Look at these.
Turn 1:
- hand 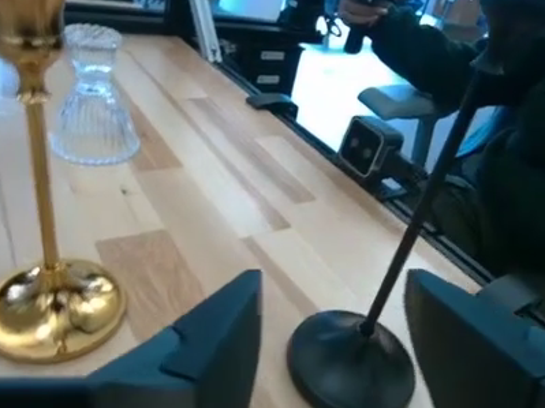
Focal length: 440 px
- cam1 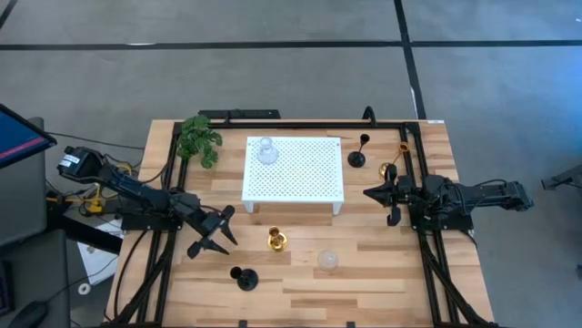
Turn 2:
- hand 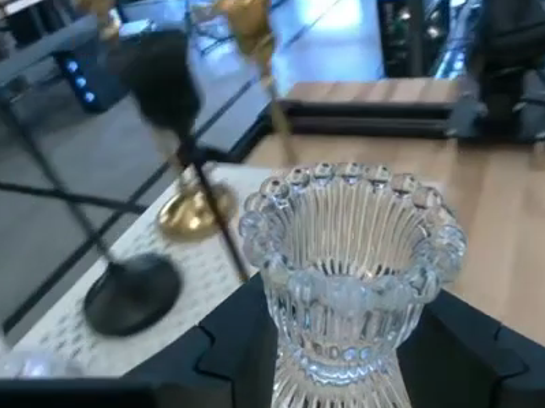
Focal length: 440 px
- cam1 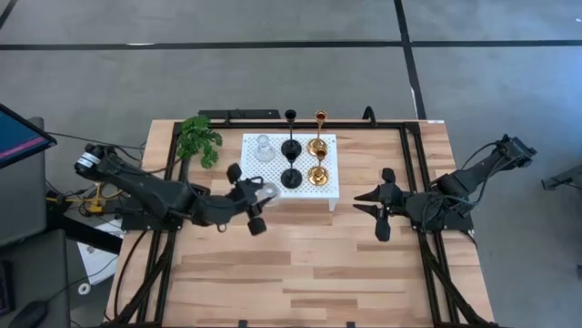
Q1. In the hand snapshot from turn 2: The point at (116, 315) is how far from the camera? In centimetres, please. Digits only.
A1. 28.9

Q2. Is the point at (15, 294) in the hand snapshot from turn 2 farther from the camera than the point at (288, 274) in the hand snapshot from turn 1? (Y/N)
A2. Y

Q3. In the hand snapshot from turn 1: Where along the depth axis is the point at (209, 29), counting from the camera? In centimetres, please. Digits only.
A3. 65.3

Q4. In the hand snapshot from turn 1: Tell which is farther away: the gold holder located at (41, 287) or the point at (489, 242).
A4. point at (489, 242)

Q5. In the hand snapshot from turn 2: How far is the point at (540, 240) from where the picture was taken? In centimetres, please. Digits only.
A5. 45.2

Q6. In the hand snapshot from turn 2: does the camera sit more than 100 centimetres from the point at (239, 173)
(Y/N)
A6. N

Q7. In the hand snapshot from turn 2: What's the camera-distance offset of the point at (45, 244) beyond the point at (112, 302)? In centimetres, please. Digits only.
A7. 209.8

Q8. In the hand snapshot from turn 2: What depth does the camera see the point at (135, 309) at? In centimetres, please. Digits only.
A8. 29.0

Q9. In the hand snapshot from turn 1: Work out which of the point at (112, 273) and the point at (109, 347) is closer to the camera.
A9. point at (109, 347)

